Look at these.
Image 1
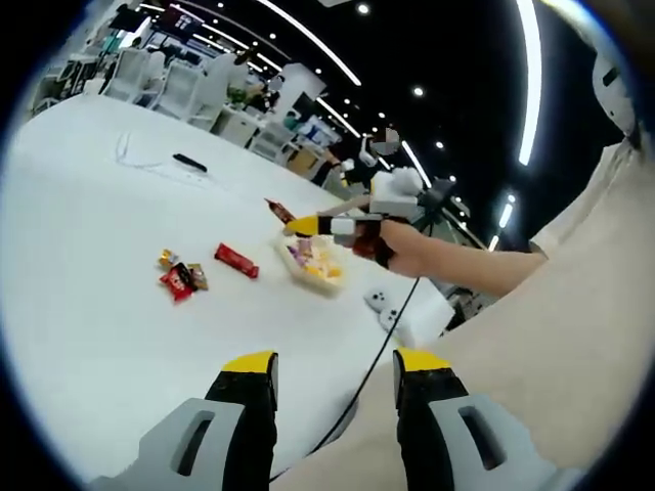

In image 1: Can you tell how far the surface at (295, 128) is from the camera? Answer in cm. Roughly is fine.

349 centimeters

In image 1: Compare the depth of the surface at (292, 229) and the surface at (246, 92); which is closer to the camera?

the surface at (292, 229)

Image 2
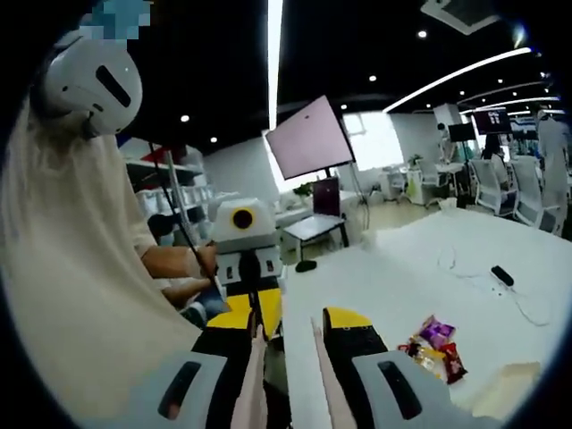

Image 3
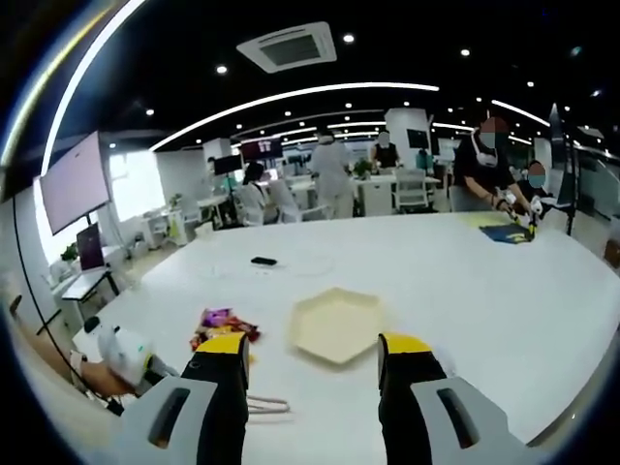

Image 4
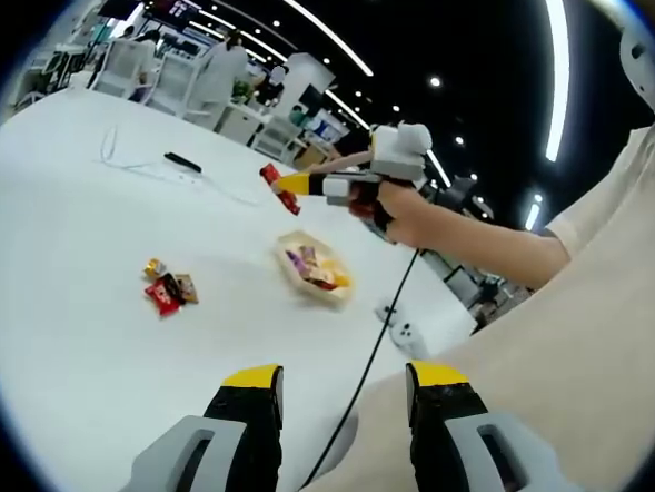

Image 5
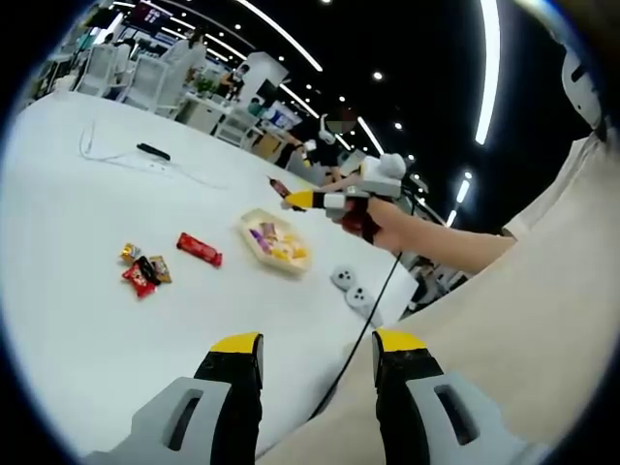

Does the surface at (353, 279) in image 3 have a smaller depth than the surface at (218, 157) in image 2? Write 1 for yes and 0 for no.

1

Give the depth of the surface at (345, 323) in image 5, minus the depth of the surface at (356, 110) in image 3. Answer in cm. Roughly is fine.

-420 centimeters

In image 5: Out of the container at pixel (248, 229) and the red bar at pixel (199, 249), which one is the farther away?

the container

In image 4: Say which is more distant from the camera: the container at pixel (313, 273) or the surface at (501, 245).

the container at pixel (313, 273)

